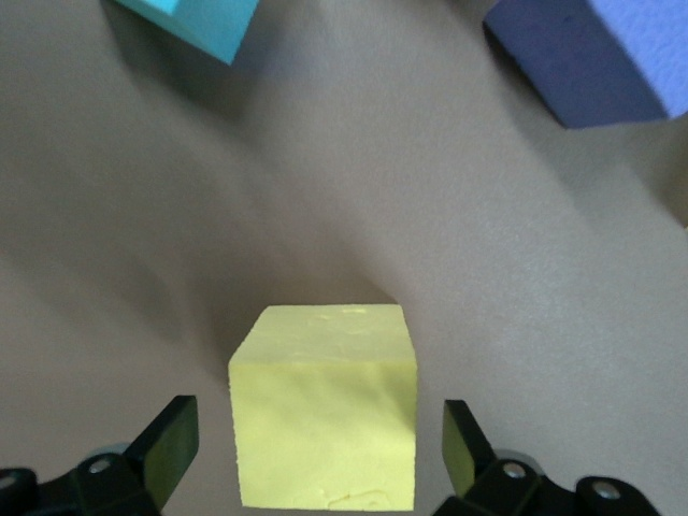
### How long is a straight line from the fingertips to the block at [324, 367]? (Unit: cm) Digits only.
3.9

